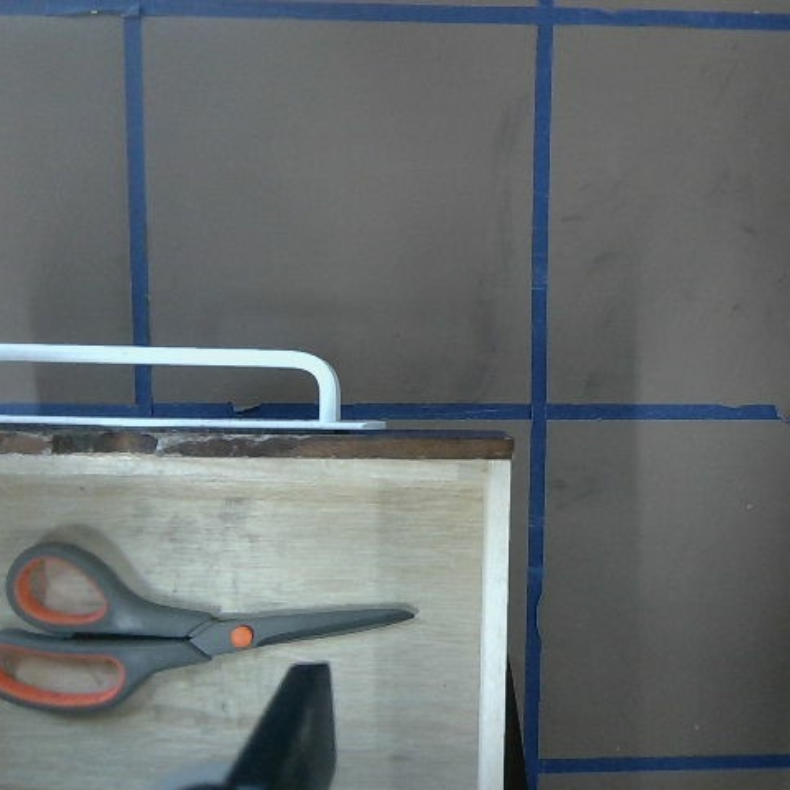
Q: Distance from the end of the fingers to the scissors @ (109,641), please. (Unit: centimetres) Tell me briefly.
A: Looks like 28.6 cm.
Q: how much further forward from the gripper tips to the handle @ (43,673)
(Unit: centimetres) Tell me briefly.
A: Around 19.3 cm to go.
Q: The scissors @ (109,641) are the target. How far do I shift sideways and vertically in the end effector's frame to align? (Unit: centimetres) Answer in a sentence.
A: Move the gripper 19.8 cm left and 7.5 cm down.
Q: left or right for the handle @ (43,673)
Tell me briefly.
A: Left!
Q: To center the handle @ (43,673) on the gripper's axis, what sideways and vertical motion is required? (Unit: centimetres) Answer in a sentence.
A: To line the gripper up with the handle @ (43,673) in its own frame, it should move 23.1 cm left and 9.2 cm down.
